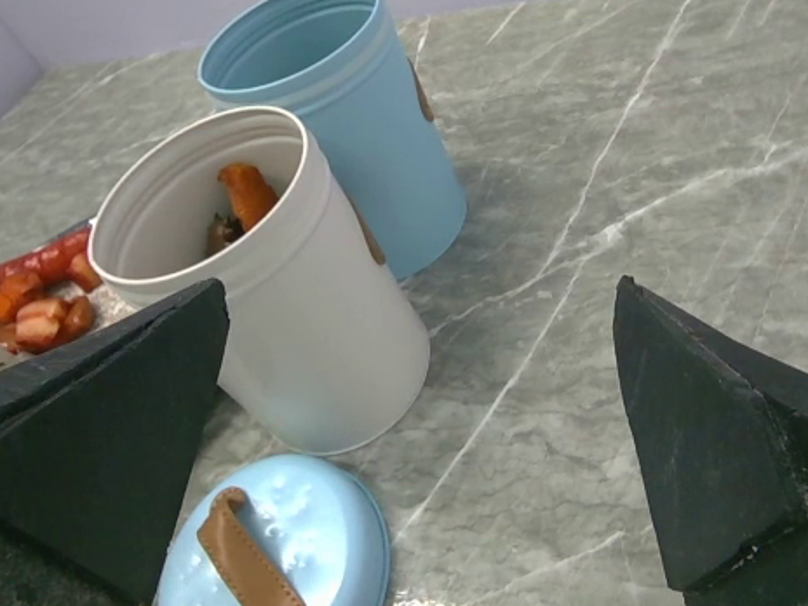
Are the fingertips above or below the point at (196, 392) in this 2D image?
In the 2D image, the fingertips are above the point at (196, 392).
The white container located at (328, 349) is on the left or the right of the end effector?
I'd say left.
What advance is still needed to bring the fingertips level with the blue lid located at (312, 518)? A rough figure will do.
The blue lid located at (312, 518): 1 cm.
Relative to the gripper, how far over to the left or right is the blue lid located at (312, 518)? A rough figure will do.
5 cm to the left.
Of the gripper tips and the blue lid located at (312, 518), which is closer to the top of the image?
The gripper tips are nearer the top of the image than the blue lid located at (312, 518).
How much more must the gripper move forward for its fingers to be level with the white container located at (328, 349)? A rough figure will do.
Roughly 7 cm.
